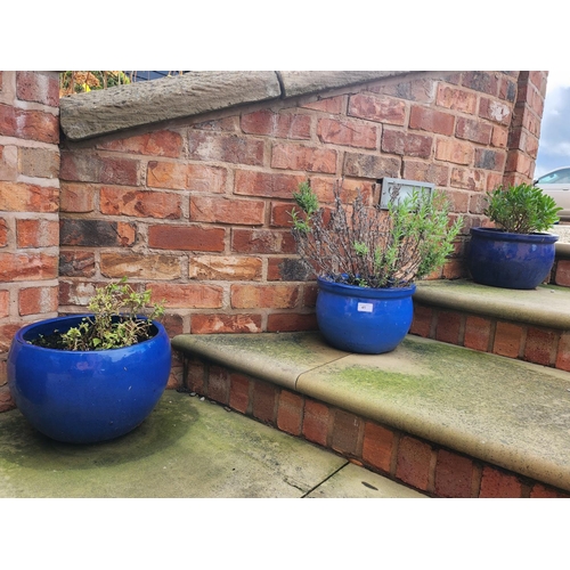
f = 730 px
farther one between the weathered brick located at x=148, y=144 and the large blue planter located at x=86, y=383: weathered brick
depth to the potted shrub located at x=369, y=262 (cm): 196.5
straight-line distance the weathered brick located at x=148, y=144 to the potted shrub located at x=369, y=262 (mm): 671
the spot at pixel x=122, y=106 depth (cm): 185.7
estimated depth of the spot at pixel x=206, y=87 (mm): 1921
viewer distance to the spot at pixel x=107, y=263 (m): 1.943
